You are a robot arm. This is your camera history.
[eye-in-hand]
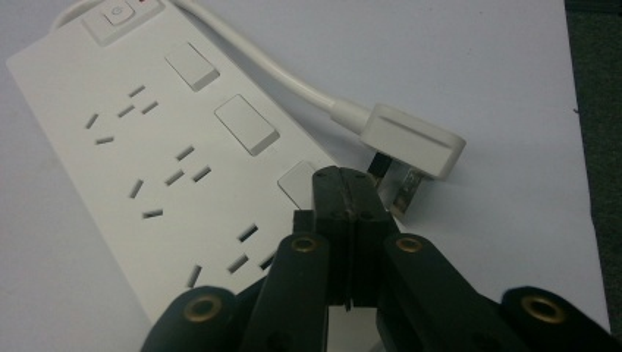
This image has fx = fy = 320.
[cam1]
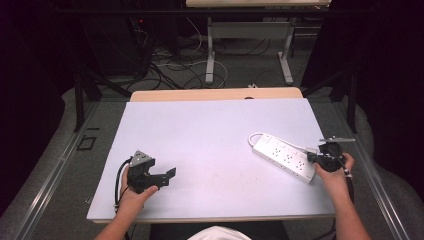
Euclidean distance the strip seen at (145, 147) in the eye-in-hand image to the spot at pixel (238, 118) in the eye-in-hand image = 4.1 centimetres
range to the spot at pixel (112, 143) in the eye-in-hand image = 13.8 centimetres
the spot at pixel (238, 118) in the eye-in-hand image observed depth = 13.5 centimetres
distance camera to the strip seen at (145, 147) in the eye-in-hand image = 13.5 centimetres
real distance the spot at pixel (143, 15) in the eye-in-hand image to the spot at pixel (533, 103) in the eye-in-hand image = 20.3 centimetres
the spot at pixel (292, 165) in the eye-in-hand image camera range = 12.5 centimetres
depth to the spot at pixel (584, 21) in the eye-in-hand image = 102.1 centimetres
